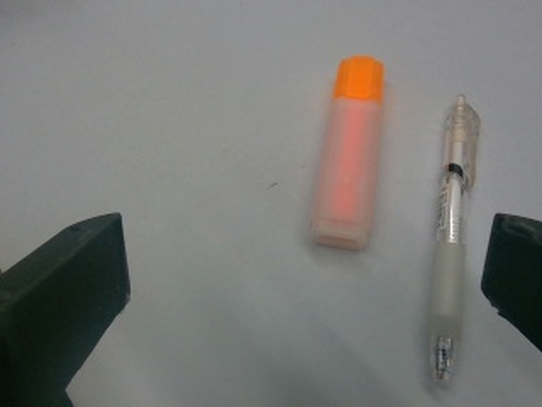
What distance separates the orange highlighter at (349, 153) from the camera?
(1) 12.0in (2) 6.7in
2
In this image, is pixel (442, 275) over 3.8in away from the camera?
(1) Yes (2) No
1
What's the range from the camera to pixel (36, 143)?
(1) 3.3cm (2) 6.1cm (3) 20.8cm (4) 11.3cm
3
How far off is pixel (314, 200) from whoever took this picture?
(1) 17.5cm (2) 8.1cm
1
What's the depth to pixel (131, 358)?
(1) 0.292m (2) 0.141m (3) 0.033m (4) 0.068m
2
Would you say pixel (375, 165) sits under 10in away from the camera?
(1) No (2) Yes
2
